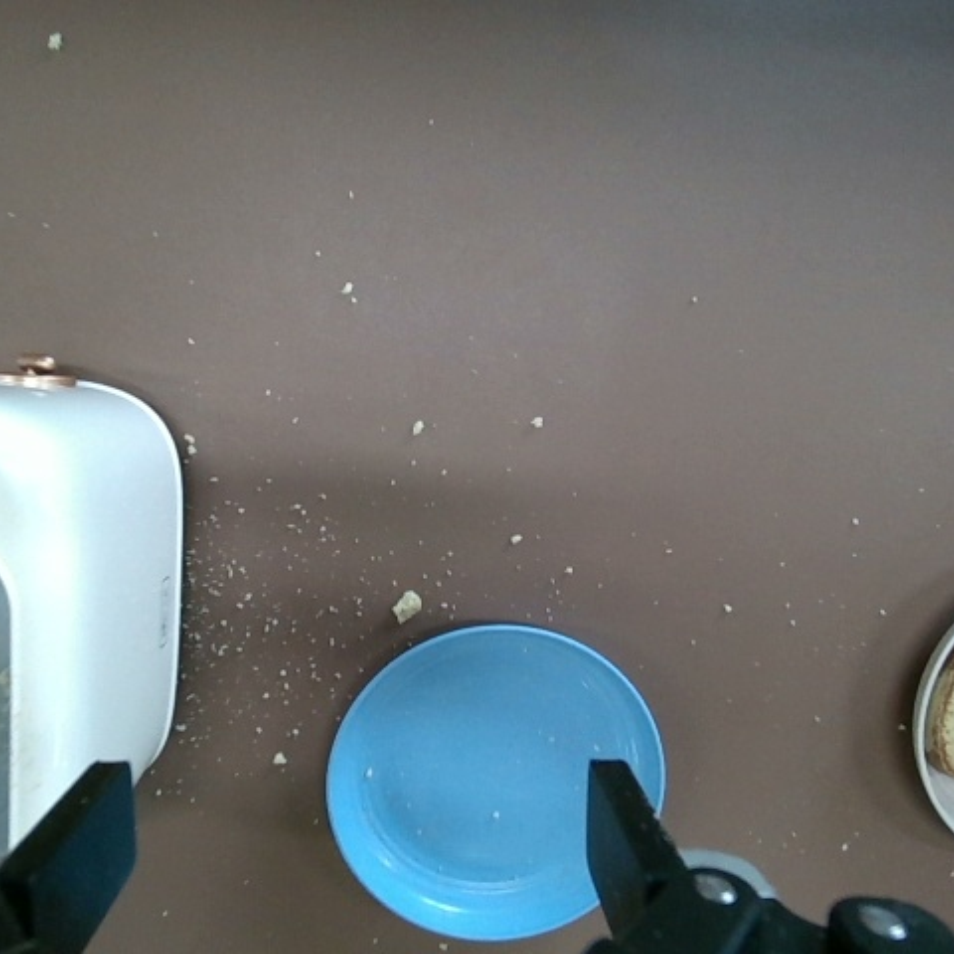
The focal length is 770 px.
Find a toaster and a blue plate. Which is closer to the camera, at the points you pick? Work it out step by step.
Toaster: pixel (10, 505), depth: about 27.6 cm
Blue plate: pixel (466, 746), depth: about 46.0 cm
Compare the depths: 27.6 < 46.0
Closer to the camera: toaster
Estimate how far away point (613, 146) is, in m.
0.420
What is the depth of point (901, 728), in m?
0.477
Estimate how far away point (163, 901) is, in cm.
47.4
